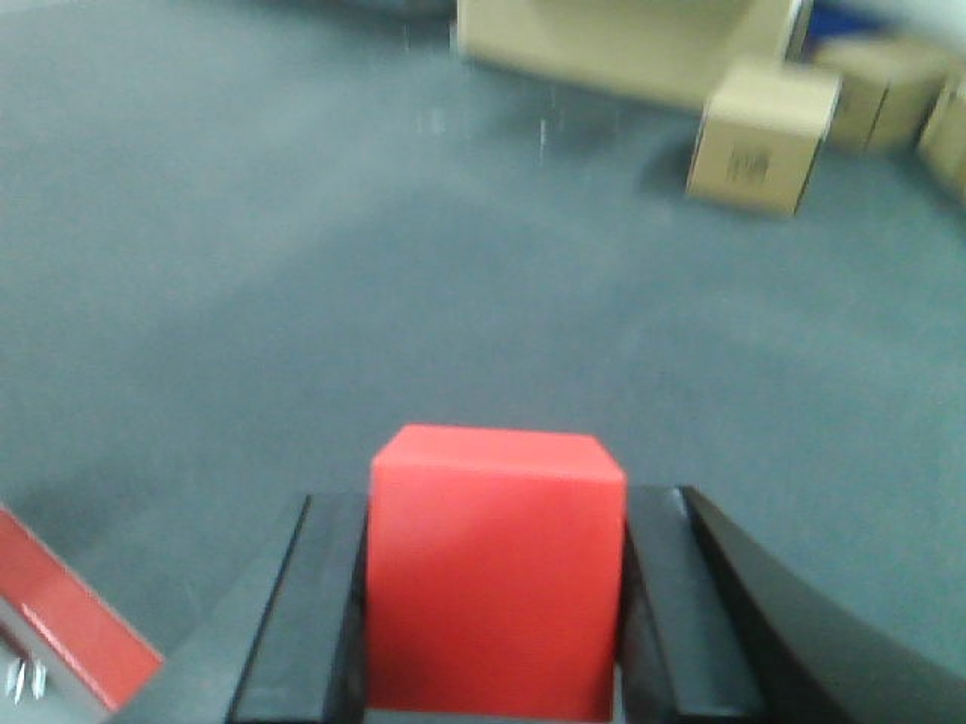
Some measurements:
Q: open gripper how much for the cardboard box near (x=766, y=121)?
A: 108 mm.
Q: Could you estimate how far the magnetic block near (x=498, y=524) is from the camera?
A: 101 mm.
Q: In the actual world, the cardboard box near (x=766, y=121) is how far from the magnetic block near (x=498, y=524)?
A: 709 mm.
